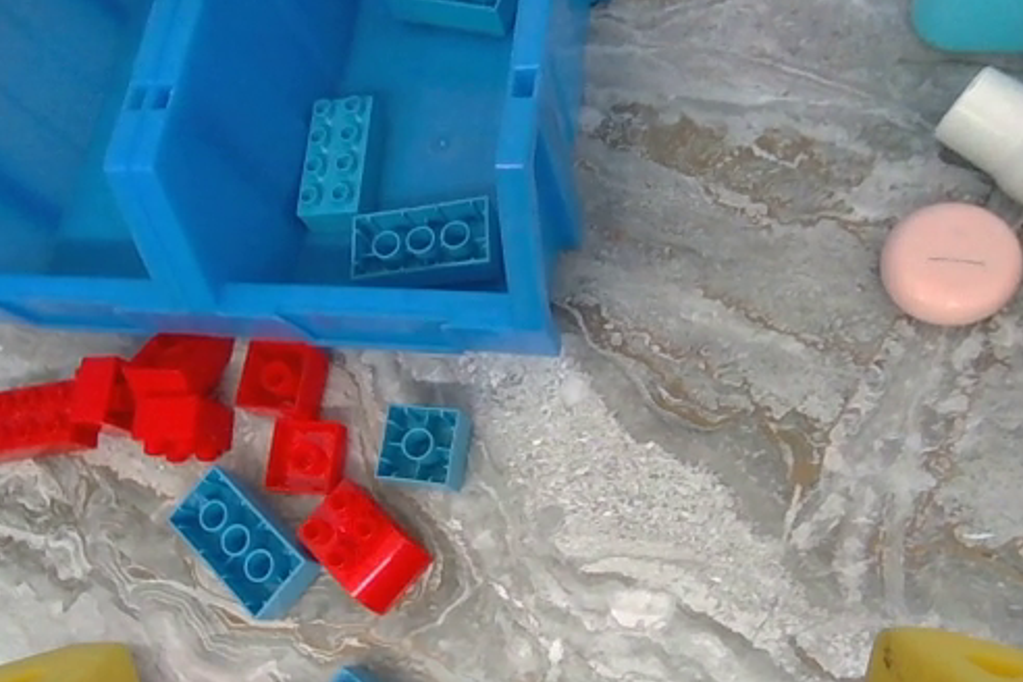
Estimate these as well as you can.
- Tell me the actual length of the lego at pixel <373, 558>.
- 5.0 cm
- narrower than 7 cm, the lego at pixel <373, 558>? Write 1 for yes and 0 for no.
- 1
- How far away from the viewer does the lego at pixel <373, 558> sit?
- 32.6 cm
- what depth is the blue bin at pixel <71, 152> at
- 44.8 cm
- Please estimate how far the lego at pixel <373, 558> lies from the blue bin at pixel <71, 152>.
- 29.6 cm
